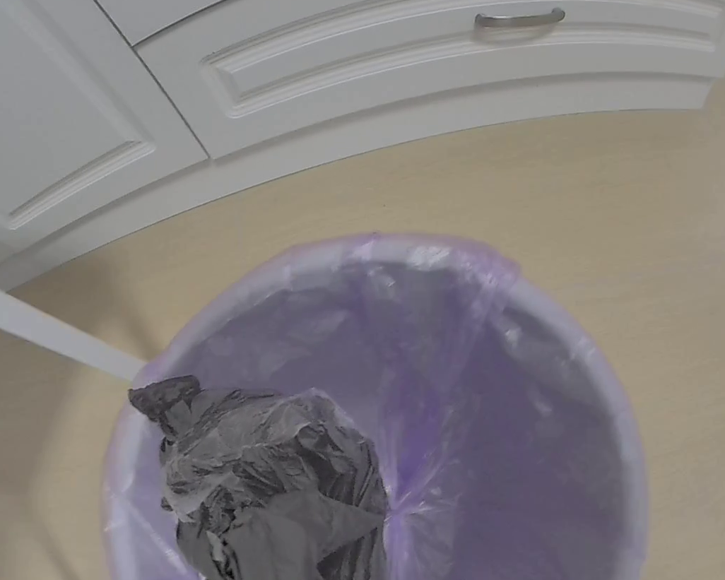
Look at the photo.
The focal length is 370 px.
1. What distance separates pixel (439, 184) from pixel (245, 323) in m? A rough figure will do.
0.39 meters
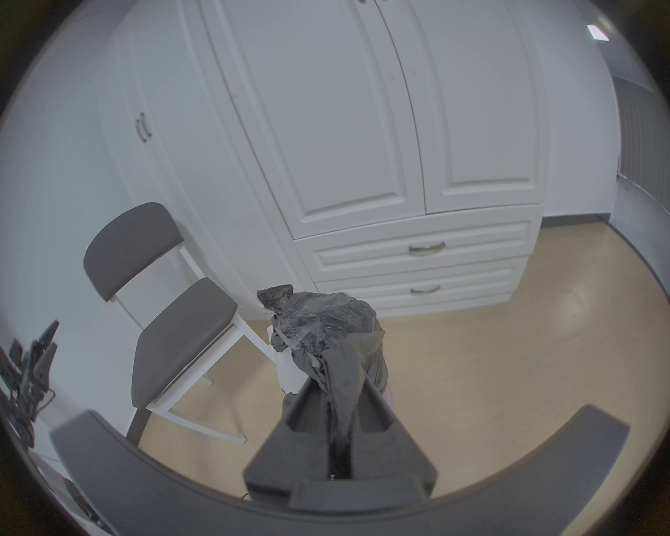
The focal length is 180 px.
2. What distance separates pixel (298, 224) from pixel (283, 199) in m? A rough figure will do.
0.09 meters
